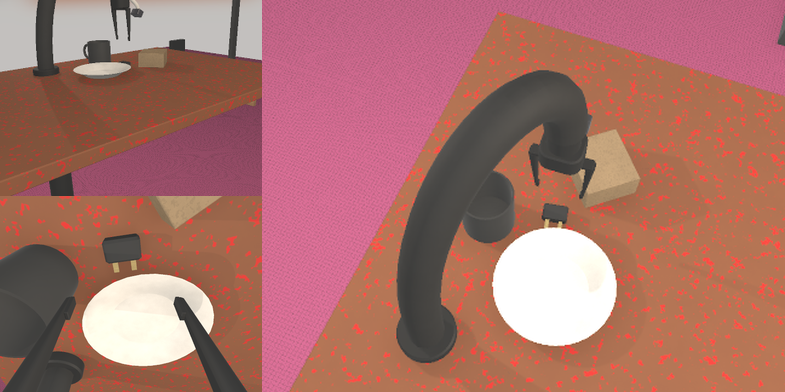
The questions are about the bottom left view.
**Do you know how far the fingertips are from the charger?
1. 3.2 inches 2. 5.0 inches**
1

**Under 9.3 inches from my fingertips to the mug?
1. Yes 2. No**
1

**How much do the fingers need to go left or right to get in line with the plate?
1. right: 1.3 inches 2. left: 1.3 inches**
1

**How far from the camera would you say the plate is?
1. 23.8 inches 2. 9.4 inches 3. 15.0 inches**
2

